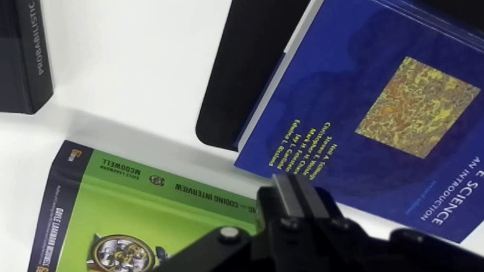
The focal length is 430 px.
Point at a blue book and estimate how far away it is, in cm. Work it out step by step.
Pixel: (411, 113)
Edges: (375, 213), (467, 27)
Size in the image = sqrt((467 - 375)^2 + (213 - 27)^2) = 208 px
Actual size: about 18.4 cm
Distance from the camera = focal length * actual size / size in the image = 430 * 18.4 / 208 = 38.0 cm
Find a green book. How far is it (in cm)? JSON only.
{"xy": [127, 211], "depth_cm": 41.6}
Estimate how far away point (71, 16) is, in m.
0.359
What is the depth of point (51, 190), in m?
0.403
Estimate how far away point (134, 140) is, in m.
0.425
